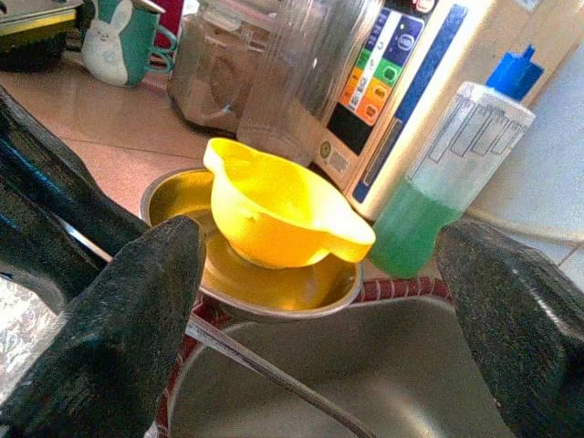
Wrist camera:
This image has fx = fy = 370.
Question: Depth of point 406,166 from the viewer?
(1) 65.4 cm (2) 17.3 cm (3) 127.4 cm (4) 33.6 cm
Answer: (4)

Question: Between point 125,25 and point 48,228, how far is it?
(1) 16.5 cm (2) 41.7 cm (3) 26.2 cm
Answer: (2)

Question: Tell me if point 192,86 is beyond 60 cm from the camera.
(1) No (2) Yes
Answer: (1)

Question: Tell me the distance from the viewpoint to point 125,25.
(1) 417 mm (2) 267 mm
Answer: (1)

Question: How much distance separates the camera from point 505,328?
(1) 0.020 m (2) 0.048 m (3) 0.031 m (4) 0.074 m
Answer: (4)

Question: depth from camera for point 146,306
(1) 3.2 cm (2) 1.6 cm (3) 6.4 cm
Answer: (3)

